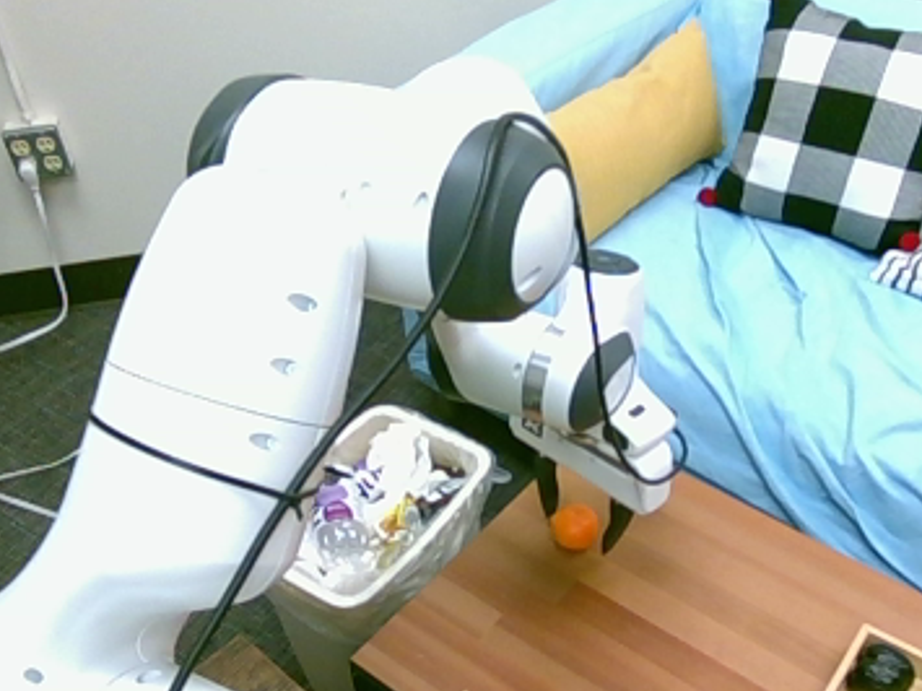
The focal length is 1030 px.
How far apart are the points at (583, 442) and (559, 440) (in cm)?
3.3
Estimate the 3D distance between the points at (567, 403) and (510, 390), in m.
0.06
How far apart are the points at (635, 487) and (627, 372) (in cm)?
15.4
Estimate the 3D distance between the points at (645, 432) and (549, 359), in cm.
15.6
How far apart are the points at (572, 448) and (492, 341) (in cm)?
21.3
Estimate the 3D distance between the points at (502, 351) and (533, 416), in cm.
6.6
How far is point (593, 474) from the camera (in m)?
1.09
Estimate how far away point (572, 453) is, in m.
1.10
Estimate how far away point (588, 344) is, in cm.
90.4
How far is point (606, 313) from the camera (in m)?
0.93
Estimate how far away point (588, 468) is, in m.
1.09
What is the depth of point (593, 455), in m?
1.08
